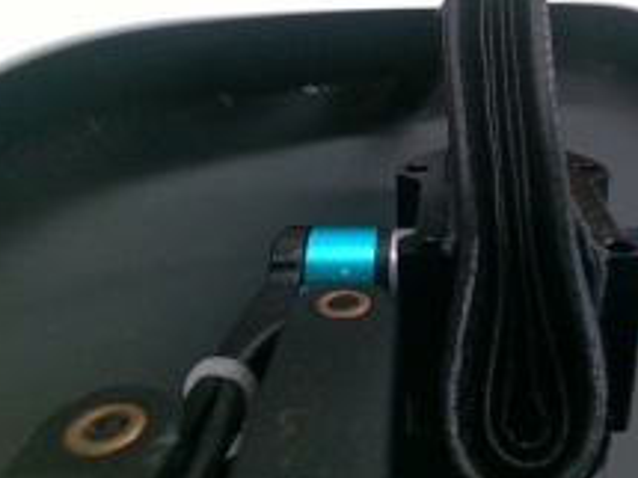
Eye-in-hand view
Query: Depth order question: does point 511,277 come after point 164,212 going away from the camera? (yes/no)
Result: No.
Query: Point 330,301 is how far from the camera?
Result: 7.9 cm.
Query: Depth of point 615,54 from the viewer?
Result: 22.8 cm.
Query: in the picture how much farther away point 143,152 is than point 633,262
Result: 8.1 cm.
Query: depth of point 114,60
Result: 14.8 cm.
